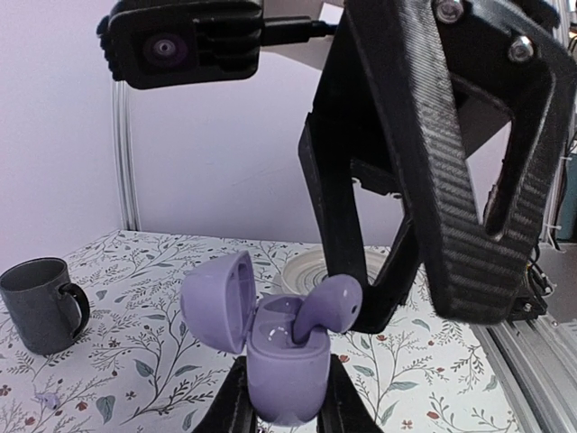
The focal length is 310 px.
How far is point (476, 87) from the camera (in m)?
0.063
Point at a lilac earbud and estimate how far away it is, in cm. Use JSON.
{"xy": [331, 307], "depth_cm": 6.9}
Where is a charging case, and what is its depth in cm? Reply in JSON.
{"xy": [223, 315], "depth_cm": 6.3}
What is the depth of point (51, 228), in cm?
48.2
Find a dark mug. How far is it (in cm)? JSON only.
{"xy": [42, 301], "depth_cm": 23.5}
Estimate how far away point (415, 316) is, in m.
0.346
